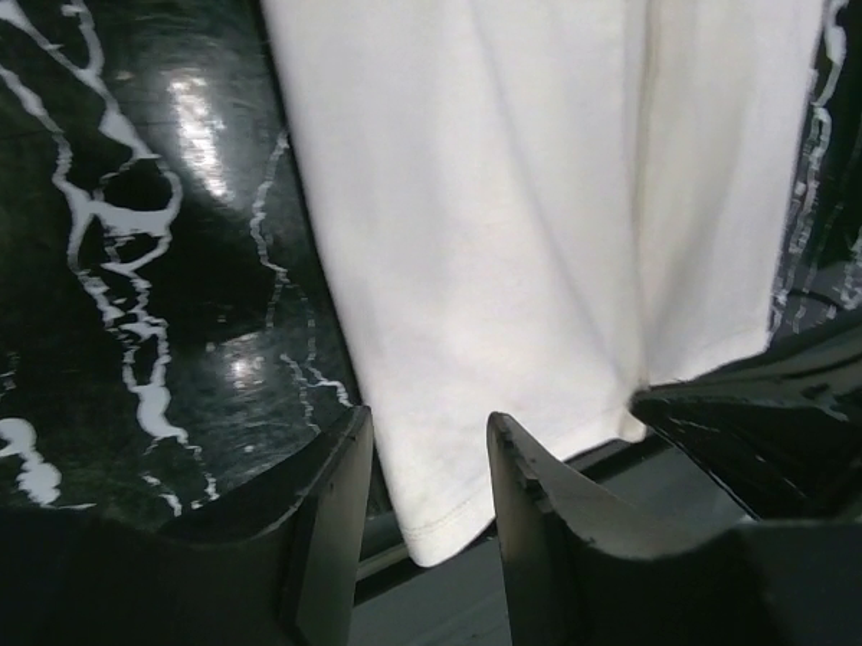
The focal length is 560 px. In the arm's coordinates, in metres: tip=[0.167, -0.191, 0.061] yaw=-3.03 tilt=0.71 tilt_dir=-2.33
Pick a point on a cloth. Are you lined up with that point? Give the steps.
Cloth: pixel (547, 180)
Spot straight below the gripper: (350, 356)
Error right in the picture ~ 0.081 m
Error up in the picture ~ 0.051 m
Picture right, in the arm's axes = (cos(yaw), sin(yaw)) = (cos(-3.03), sin(-3.03)) = (-0.994, -0.111)
Picture up, in the arm's axes = (-sin(yaw), cos(yaw)) = (0.111, -0.994)
Move = error right * picture right + error up * picture up = 0.081 * (-0.994, -0.111) + 0.051 * (0.111, -0.994) = (-0.075, -0.060) m
Target = tip + move = (0.167, -0.191) + (-0.075, -0.060) = (0.092, -0.251) m
Distance to move = sqrt((-0.075)**2 + (-0.060)**2) = 0.096 m
Lined up (within 0.02 m)? 0.096 >= 0.02, so no
